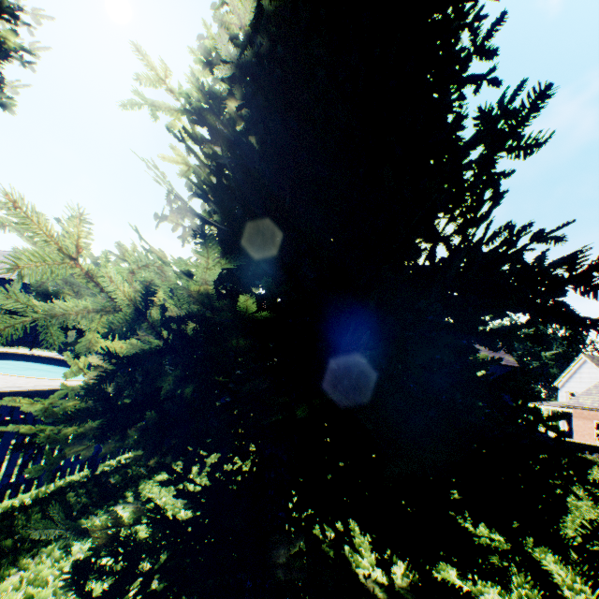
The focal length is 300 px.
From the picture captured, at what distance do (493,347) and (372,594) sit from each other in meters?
3.37

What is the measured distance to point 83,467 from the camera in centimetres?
501

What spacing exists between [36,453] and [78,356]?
83cm

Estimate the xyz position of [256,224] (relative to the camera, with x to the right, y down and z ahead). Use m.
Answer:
(-0.43, -0.76, 3.03)

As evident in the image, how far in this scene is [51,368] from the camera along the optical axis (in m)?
25.5

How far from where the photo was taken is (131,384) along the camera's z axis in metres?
1.38

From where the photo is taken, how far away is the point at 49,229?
1.40 m

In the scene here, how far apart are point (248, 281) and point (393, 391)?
1.86 metres

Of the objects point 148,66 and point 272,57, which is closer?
point 272,57

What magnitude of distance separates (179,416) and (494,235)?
1853mm

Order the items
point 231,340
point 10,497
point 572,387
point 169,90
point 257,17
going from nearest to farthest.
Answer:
point 231,340
point 257,17
point 169,90
point 10,497
point 572,387

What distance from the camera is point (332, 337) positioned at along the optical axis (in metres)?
2.67

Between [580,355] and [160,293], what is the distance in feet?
190

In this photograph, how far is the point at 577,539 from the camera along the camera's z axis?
589 cm

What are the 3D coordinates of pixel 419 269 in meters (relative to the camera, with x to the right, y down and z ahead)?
(0.83, -0.21, 2.07)

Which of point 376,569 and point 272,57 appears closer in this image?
point 272,57

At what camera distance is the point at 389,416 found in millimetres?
2332

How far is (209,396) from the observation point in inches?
88.9

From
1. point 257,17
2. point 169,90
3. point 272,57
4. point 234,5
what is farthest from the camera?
point 169,90

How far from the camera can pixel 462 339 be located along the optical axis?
7.32 feet

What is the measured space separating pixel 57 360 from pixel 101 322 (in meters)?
31.6

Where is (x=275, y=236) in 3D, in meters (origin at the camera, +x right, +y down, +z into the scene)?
(-0.24, -0.63, 2.98)

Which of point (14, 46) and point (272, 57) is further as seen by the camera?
point (14, 46)
